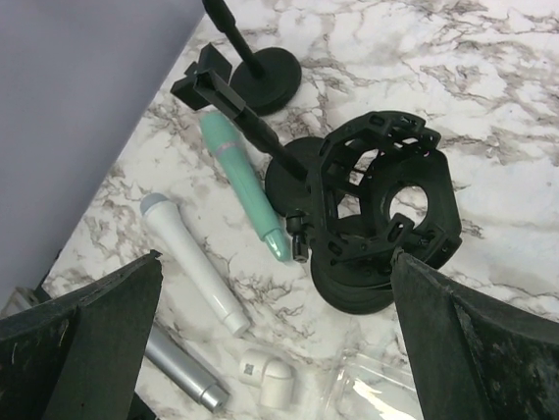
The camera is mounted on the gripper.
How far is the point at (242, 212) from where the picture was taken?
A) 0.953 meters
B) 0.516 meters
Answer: B
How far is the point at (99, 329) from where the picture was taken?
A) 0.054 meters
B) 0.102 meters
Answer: B
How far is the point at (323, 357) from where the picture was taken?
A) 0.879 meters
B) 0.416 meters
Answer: B
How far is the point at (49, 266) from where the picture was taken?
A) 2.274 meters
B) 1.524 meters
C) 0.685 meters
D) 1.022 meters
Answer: C
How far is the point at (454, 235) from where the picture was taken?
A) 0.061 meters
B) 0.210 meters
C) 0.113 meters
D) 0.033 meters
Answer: B
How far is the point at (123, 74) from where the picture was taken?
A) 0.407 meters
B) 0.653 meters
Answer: B
